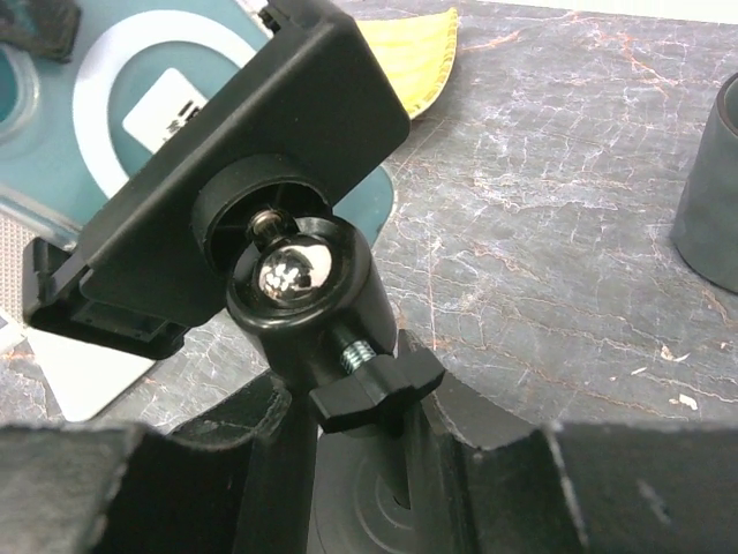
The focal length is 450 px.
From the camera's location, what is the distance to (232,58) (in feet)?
0.353

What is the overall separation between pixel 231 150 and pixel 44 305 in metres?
0.057

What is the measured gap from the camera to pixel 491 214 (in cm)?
30.9

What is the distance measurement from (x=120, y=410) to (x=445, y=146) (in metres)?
0.302

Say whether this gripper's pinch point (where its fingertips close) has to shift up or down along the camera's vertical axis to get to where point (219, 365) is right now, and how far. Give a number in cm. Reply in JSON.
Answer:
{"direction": "down", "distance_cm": 3.4}

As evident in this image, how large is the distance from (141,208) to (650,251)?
277mm

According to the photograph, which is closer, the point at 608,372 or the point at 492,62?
the point at 608,372

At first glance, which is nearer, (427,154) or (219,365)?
(219,365)

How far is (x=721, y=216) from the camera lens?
21.2cm

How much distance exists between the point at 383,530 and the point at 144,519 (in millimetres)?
183

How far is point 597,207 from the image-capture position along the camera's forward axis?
11.52 inches

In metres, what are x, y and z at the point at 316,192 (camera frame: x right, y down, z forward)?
(-0.009, -0.016, 0.084)

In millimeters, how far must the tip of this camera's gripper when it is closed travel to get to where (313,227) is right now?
73

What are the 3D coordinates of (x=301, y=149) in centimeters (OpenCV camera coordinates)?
(-1.2, -2.4, 8.5)

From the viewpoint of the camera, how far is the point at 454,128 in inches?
14.89

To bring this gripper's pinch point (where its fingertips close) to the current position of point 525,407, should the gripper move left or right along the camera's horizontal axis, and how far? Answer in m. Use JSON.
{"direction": "right", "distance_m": 0.081}

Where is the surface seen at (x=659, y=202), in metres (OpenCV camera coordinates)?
(0.185, -0.048, 0.283)

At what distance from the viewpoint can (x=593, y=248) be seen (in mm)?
273

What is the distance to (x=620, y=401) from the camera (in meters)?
0.216

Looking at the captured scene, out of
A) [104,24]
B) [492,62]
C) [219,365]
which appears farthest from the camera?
[492,62]

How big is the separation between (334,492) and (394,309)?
113 mm

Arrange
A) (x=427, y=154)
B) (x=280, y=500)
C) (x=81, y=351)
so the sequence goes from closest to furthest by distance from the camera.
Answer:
(x=280, y=500) → (x=81, y=351) → (x=427, y=154)

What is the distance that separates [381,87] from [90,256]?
0.062 m

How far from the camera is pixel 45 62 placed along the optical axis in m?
0.088

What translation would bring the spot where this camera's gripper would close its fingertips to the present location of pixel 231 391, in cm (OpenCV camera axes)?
(-7.9, 4.7, 12.0)

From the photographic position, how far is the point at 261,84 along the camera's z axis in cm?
7.7

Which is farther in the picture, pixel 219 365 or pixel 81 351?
pixel 81 351
